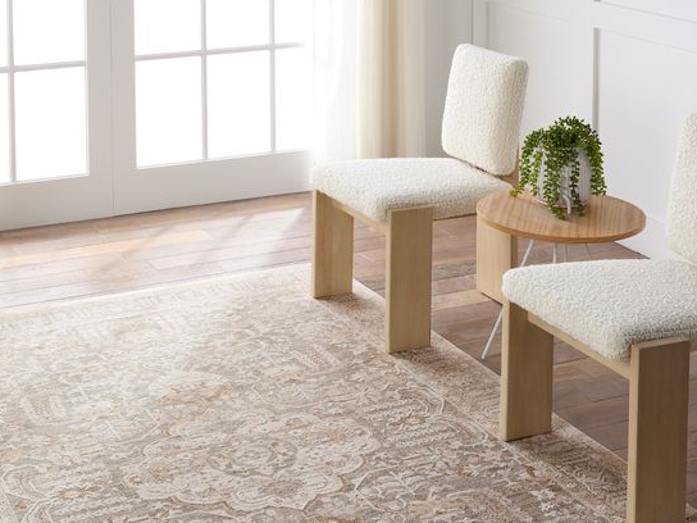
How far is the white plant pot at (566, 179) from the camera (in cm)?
374.6
